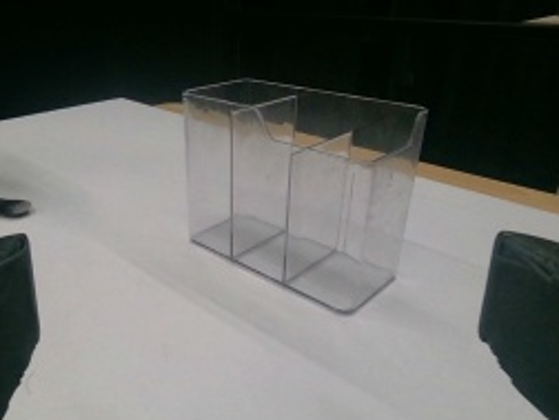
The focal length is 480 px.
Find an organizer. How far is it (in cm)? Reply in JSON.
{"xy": [302, 154], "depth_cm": 23.8}
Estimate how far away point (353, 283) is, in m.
0.245
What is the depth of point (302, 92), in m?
0.295
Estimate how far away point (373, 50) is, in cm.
152.7
